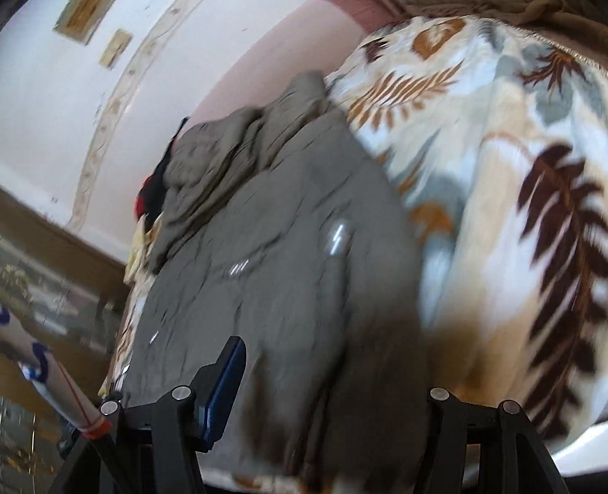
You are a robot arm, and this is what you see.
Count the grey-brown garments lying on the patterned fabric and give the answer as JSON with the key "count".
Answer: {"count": 1}
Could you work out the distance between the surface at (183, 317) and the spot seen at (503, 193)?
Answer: 30.5 cm
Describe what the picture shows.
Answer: A tilted wrist-camera view shows a grey-brown garment spread over leaf-patterned fabric, with black gripper parts at the bottom edge and a pale wall behind.
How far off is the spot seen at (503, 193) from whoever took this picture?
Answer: 10.0 cm
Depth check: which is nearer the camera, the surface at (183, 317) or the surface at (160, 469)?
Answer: the surface at (160, 469)
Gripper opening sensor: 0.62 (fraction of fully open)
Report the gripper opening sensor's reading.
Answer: The gripper opening reads 0.62 of fully open.
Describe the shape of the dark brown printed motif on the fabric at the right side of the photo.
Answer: It is shaped like a feathery fern frond, with narrow leaflets along a curved central stem.
